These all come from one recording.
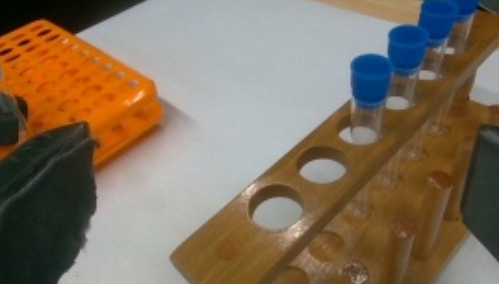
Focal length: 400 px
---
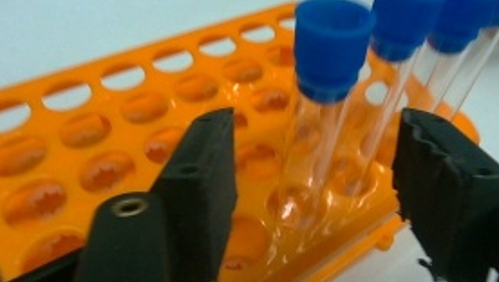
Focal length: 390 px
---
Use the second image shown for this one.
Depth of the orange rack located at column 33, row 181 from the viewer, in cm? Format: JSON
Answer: {"answer_cm": 13.3}
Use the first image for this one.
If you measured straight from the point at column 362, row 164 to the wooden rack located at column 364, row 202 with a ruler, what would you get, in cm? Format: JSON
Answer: {"answer_cm": 7.8}
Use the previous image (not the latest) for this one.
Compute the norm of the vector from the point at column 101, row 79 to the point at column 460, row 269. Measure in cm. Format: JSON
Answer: {"answer_cm": 29.2}
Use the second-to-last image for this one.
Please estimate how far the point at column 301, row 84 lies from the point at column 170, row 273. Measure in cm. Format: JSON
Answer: {"answer_cm": 20.3}
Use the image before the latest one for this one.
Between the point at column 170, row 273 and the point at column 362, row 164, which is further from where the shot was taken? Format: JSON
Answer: {"answer": "point at column 170, row 273"}
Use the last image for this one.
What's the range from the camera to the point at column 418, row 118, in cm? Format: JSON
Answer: {"answer_cm": 9.1}
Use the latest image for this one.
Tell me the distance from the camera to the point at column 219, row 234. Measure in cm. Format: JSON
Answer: {"answer_cm": 8.4}
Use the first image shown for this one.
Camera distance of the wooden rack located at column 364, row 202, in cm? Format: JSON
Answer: {"answer_cm": 24.8}
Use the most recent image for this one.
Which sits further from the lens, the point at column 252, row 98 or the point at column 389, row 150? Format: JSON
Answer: {"answer": "point at column 252, row 98"}
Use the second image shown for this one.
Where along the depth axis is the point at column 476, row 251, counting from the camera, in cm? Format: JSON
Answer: {"answer_cm": 7.3}
